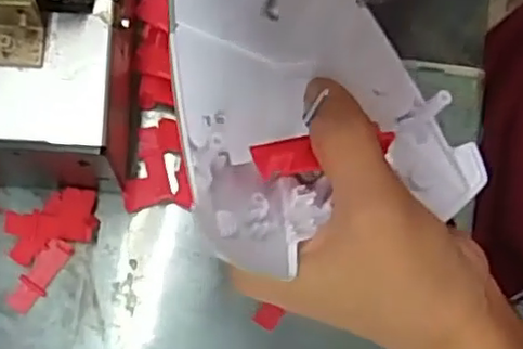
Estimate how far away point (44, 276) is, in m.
0.309
